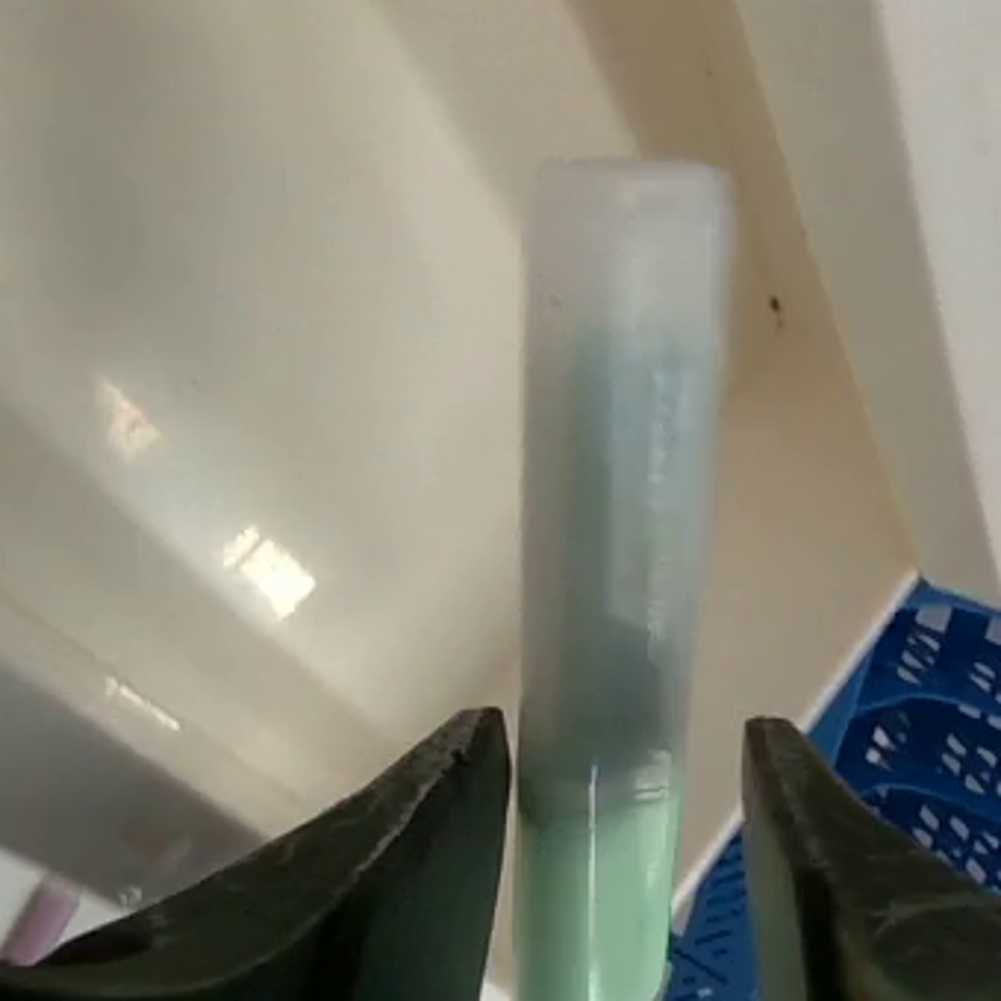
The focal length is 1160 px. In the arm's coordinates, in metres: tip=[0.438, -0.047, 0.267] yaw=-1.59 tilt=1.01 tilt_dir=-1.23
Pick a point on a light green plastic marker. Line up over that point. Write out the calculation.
Light green plastic marker: at (619, 469)
Where the gripper would land: (619, 730)
Gap right in the picture ≈ -0.005 m
Gap up in the picture ≈ 0.041 m
Picture right, in the arm's axes = (cos(yaw), sin(yaw)) = (cos(-1.59), sin(-1.59)) = (-0.019, -1.000)
Picture up, in the arm's axes = (-sin(yaw), cos(yaw)) = (1.000, -0.019)
Move = gap right × picture right + gap up × picture up = -0.005 × (-0.019, -1.000) + 0.041 × (1.000, -0.019) = (0.041, 0.004) m
New position = tip + move = (0.438, -0.047) + (0.041, 0.004) = (0.479, -0.043) m
Length of the move = √(0.041² + 0.004²) = 0.041 m
Lined up before the move (within 0.02 m)? 0.041 ≥ 0.02, so no
